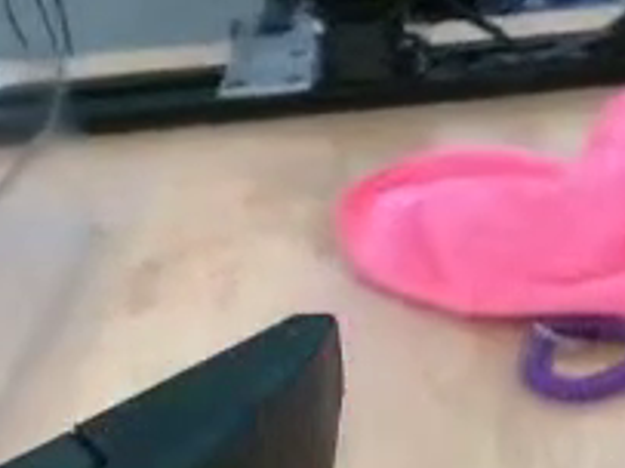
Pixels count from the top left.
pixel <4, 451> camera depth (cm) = 38
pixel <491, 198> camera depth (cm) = 43
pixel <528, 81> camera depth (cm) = 59
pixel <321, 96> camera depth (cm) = 60
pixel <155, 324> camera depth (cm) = 43
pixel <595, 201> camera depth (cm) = 40
